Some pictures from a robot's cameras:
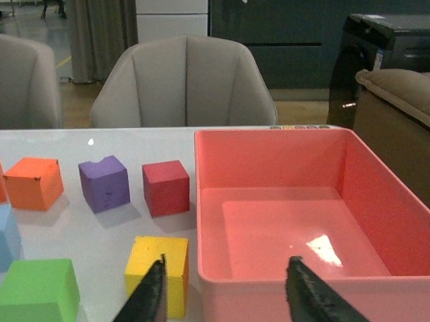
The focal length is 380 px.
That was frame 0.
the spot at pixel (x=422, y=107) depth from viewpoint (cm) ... 134.2
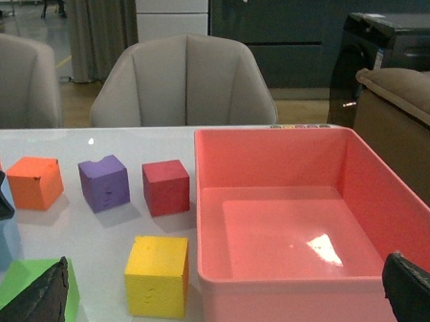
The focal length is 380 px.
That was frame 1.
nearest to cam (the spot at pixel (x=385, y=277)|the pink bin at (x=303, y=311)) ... spot at pixel (x=385, y=277)
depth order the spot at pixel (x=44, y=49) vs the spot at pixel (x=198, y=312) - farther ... spot at pixel (x=44, y=49)
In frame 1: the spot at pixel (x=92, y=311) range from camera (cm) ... 39.9
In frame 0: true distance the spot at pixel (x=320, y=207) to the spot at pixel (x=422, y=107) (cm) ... 94.9
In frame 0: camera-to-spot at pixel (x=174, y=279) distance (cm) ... 36.6
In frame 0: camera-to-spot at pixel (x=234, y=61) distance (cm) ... 106.7
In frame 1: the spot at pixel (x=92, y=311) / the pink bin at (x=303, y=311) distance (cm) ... 22.4
